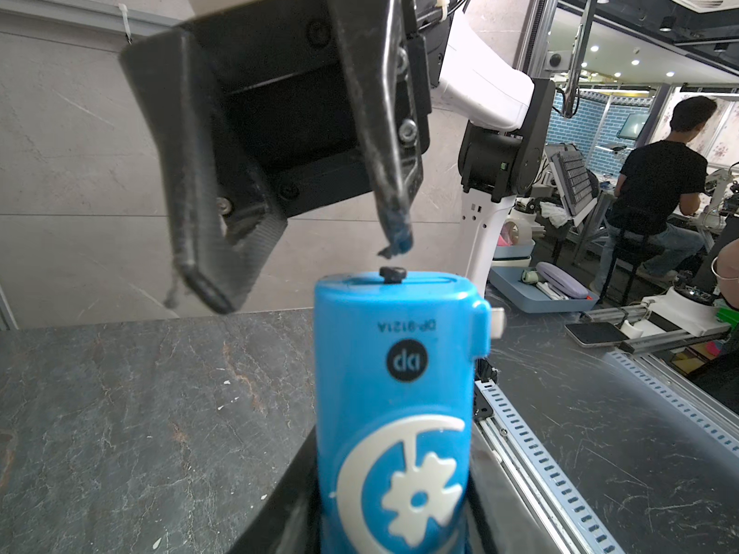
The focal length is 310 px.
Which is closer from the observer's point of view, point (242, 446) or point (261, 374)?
point (242, 446)

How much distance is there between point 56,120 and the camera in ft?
1.686

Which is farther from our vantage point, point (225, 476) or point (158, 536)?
point (225, 476)

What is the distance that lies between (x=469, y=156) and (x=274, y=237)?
0.336 m

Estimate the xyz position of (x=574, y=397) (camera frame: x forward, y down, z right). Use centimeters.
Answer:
(57.3, 21.6, 39.4)

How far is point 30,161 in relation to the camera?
52.7cm

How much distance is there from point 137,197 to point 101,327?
23.8 cm

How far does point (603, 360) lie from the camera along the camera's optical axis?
2.197 ft

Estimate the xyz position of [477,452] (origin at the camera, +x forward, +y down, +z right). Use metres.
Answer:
(0.082, 0.043, 0.029)

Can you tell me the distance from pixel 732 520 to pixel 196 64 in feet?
2.446

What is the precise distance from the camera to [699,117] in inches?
68.00

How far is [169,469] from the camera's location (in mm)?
421

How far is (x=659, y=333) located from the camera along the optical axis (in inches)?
30.45

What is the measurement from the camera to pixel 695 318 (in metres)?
0.764

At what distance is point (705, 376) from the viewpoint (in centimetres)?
69.7

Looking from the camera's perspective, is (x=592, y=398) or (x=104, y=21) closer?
(x=104, y=21)

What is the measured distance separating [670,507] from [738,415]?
334 millimetres

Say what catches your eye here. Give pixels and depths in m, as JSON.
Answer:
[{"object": "black nub", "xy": [392, 274], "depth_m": 0.069}]
